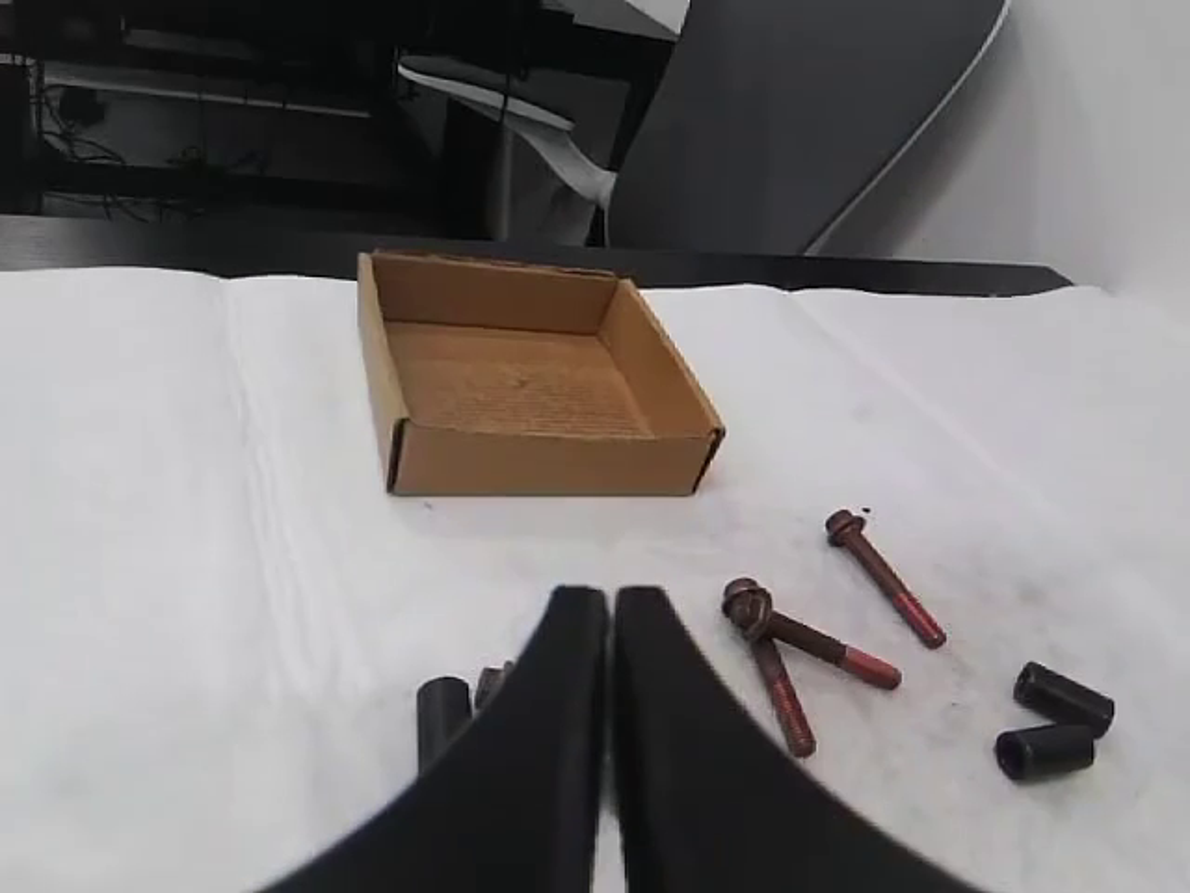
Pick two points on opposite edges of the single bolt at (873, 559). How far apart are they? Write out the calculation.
True span ≈ 7.2 cm
Edge pixels: (831, 515), (945, 637)
Span in pixels = √((945 − 831)² + (637 − 515)²) = 167 px
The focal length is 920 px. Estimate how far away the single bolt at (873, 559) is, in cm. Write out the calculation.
Depth = focal length × true span ÷ span in pixels = 920 × 7.2 ÷ 167 = 39.7 cm
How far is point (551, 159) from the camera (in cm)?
137.6
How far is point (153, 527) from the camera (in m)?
0.349
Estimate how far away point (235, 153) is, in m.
2.442
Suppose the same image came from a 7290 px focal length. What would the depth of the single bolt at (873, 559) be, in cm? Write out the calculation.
Depth = focal length × true span ÷ span in pixels = 7290 × 7.2 ÷ 167 = 314.3 cm
